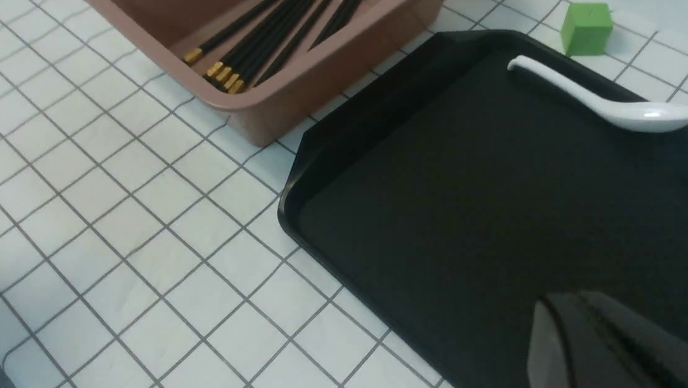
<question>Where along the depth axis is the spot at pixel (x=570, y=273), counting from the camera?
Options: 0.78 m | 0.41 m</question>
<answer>0.41 m</answer>
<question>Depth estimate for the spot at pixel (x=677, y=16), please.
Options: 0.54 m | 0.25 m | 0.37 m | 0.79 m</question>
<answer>0.54 m</answer>
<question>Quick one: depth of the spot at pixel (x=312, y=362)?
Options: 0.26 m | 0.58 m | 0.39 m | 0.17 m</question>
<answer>0.39 m</answer>
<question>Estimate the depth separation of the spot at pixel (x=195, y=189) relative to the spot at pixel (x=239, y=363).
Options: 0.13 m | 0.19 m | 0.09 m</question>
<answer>0.09 m</answer>
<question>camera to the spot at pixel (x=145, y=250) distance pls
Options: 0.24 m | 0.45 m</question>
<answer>0.45 m</answer>
